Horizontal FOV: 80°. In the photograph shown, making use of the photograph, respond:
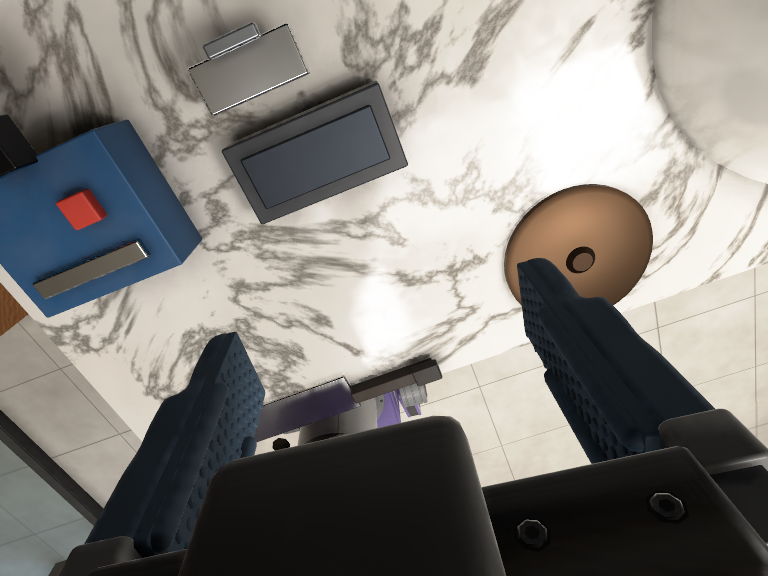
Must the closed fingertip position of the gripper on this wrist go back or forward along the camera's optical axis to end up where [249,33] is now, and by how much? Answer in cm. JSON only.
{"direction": "forward", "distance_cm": 15.4}

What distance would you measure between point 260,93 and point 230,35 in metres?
0.04

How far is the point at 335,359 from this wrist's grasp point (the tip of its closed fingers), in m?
0.37

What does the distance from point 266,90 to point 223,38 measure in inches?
1.64

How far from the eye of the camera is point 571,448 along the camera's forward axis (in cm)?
170.5

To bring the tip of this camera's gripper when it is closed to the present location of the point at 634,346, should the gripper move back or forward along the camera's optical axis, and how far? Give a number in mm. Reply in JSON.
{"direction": "back", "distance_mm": 57}

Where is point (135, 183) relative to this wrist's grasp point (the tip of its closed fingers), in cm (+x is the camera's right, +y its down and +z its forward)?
(-20.0, -9.9, 21.2)

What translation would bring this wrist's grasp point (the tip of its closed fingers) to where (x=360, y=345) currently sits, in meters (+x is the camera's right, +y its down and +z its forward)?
(-0.026, 0.049, 0.356)

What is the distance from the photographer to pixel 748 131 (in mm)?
366

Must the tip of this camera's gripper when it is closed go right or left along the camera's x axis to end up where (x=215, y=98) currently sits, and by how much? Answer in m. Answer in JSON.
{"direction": "left", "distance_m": 0.123}

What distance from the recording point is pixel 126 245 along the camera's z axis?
37.6cm

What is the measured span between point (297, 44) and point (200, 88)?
0.08 meters

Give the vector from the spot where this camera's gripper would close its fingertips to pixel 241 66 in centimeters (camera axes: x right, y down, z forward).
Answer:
(-10.1, -17.3, 17.0)

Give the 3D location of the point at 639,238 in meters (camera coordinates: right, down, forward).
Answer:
(0.255, -0.049, 0.458)

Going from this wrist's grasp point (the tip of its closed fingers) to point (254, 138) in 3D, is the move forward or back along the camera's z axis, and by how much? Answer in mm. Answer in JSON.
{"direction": "forward", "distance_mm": 215}

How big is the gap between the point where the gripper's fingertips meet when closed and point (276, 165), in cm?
26.5

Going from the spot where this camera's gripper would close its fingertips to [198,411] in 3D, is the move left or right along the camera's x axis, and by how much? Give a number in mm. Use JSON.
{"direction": "left", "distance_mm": 48}

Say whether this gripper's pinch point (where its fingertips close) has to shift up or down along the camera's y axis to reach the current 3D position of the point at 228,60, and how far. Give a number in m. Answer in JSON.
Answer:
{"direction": "up", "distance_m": 0.176}

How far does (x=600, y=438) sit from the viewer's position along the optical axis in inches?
4.18

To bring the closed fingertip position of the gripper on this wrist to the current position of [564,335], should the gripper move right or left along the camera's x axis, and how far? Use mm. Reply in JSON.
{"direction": "right", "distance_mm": 44}
